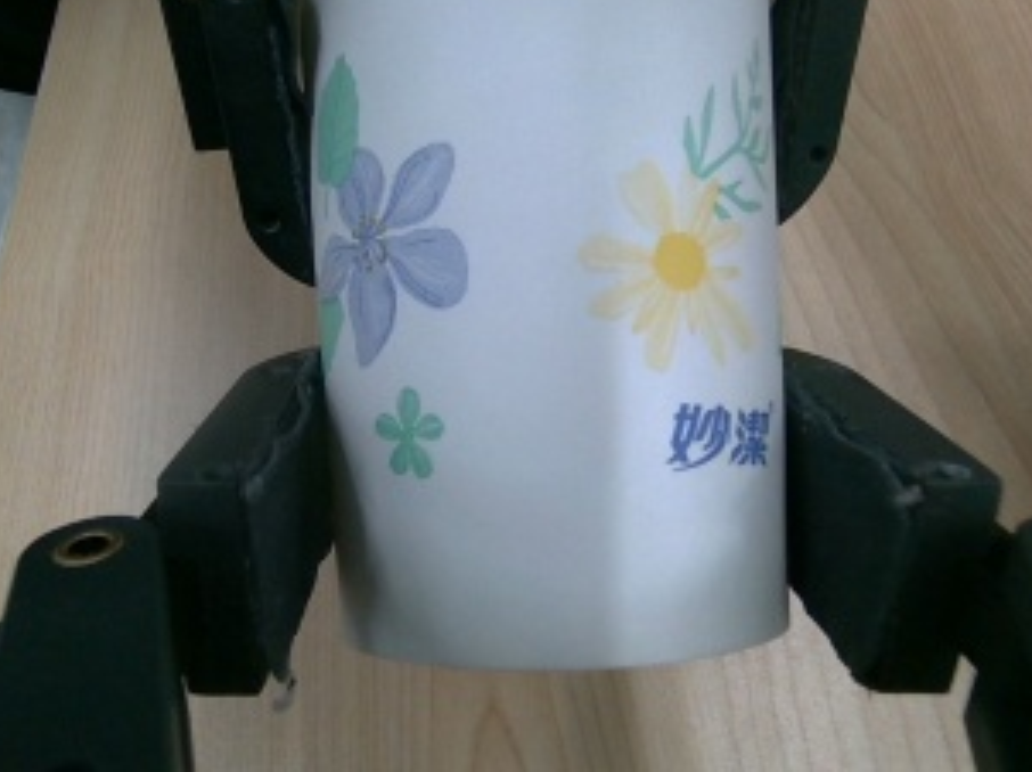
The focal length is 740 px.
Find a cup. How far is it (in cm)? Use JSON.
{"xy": [545, 206], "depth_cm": 6.7}
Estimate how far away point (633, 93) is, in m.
0.067
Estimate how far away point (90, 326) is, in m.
0.199
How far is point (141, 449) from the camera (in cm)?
18.1
